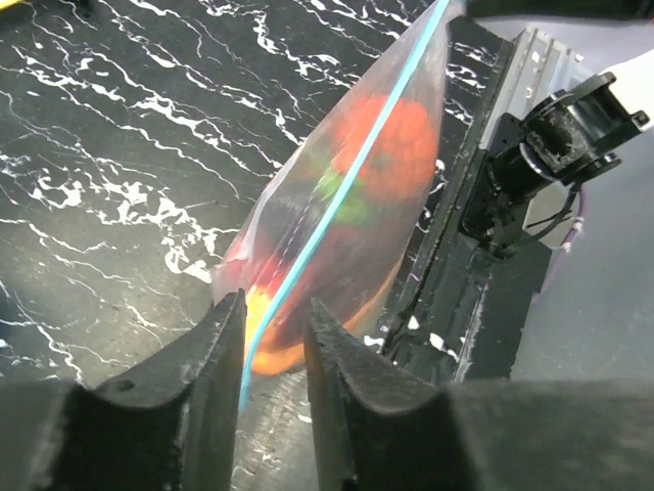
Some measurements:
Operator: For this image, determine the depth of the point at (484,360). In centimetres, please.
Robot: The point at (484,360) sits about 45.6 centimetres away.
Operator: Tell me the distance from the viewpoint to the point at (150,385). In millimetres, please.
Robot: The camera is 71 millimetres from the point at (150,385).
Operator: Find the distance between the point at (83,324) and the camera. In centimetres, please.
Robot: I'd say 33.9 centimetres.
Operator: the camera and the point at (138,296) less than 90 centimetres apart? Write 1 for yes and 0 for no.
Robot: 1
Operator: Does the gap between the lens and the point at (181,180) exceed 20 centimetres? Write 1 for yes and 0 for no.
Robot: 1
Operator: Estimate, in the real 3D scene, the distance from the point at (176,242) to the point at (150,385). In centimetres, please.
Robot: It comes to 33.9 centimetres.
